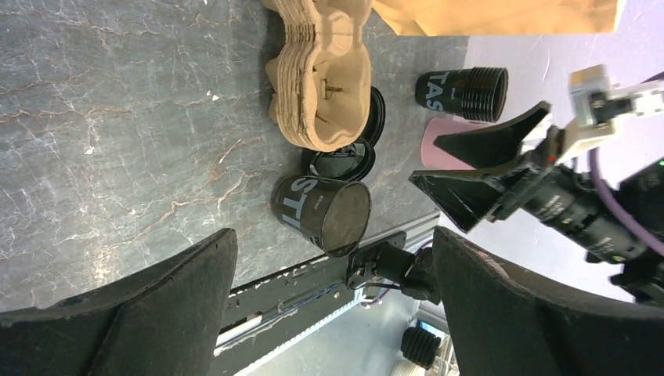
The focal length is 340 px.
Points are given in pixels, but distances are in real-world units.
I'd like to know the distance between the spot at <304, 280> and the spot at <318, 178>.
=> ~18.3 centimeters
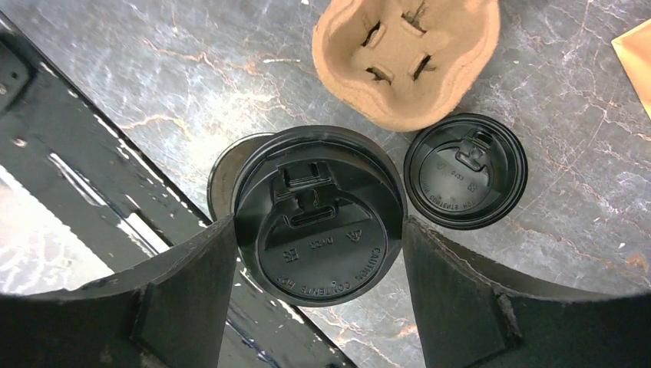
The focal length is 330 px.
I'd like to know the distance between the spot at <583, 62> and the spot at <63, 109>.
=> ~47.4 centimeters
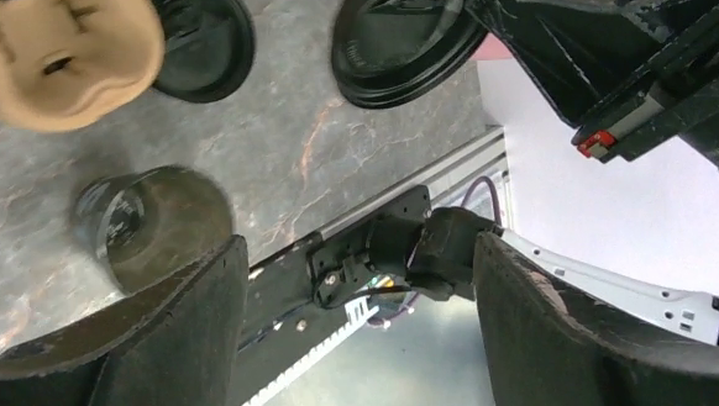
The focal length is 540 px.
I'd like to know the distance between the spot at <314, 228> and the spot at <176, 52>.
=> ~22.6 centimeters
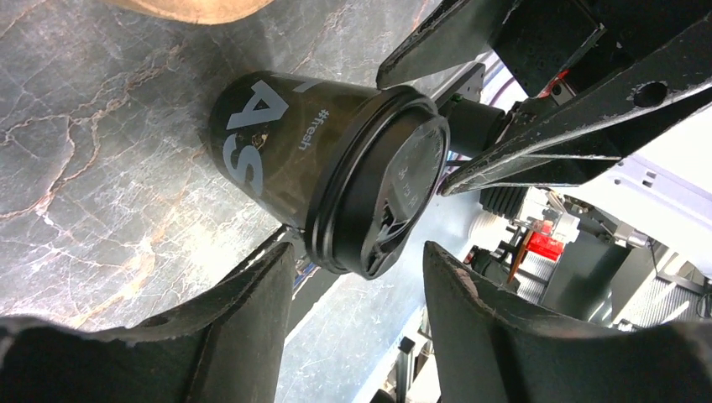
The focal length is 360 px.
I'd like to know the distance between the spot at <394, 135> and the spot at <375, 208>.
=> ~2.8 centimeters
